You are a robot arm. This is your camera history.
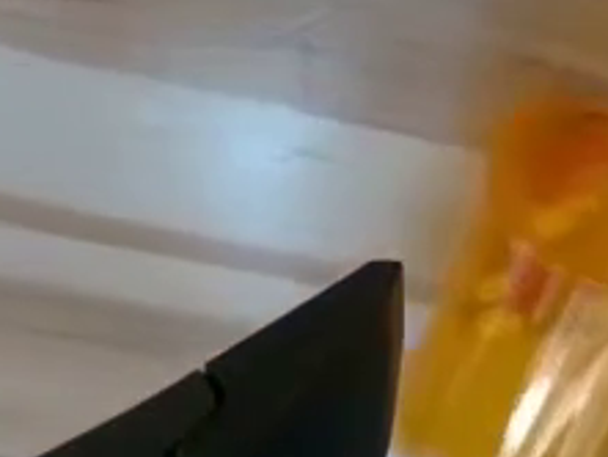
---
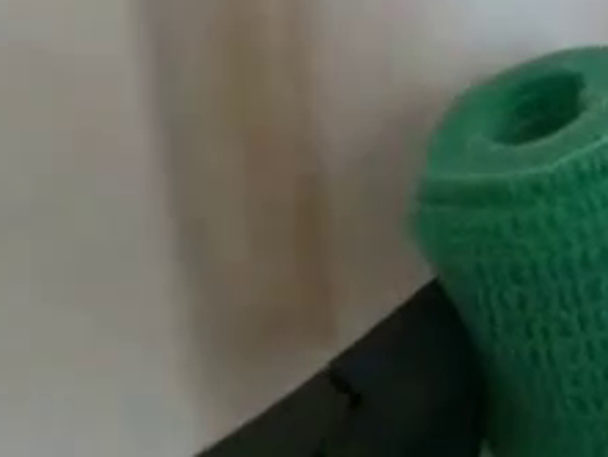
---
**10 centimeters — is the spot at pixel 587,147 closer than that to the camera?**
Yes

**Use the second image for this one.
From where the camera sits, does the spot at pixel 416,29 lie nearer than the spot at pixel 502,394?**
No

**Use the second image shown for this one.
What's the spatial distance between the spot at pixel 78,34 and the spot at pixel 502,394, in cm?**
6.5

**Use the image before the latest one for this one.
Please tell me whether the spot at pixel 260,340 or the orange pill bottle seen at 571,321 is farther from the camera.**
orange pill bottle seen at 571,321

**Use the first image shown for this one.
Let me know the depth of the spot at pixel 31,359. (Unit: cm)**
21.2

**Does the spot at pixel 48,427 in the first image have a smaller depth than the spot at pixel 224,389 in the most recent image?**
No

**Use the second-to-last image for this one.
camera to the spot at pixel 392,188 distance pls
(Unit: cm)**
15.3

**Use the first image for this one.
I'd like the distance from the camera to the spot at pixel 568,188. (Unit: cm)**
11.9

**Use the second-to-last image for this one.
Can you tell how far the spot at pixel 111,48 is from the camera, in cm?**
13.9

